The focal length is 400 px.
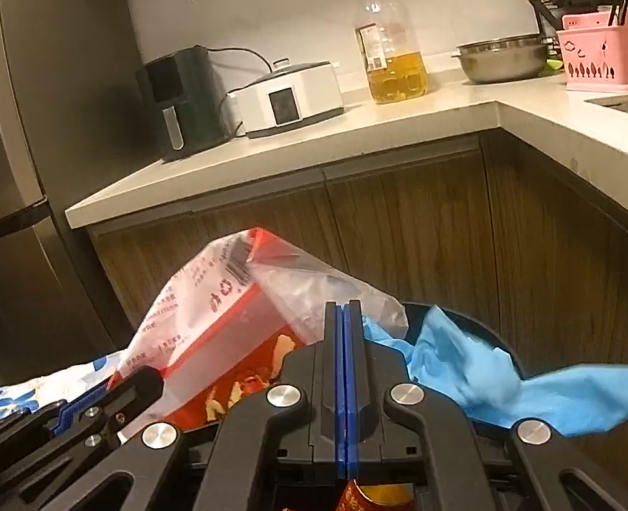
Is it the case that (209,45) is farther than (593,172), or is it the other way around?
(209,45)

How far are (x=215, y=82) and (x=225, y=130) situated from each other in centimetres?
15.9

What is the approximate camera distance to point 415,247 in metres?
0.774

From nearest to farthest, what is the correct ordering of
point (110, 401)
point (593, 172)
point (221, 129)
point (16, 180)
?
1. point (110, 401)
2. point (593, 172)
3. point (16, 180)
4. point (221, 129)

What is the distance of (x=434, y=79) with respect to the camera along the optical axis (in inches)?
44.03

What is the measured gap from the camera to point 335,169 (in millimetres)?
733

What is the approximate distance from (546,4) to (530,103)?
75.5 cm

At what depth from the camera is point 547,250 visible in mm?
571

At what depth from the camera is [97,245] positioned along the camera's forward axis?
911 mm

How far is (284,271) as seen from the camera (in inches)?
6.91

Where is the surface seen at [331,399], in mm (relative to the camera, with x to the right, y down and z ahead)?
(4, 33, 89)

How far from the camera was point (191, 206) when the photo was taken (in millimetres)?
818

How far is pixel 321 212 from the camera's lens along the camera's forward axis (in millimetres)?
774

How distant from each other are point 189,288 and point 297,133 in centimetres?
68.1

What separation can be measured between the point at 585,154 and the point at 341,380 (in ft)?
1.140

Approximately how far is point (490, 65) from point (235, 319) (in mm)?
985

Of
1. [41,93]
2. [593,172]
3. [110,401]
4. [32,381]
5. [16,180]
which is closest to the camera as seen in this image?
[110,401]

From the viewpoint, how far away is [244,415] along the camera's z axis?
0.264 ft

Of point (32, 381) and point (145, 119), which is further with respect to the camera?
point (145, 119)

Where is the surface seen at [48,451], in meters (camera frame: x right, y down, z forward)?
(-0.094, 0.071, 0.107)

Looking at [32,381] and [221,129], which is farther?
[221,129]

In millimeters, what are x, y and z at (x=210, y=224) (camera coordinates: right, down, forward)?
(-218, -62, 828)

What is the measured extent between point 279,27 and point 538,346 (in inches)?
44.73
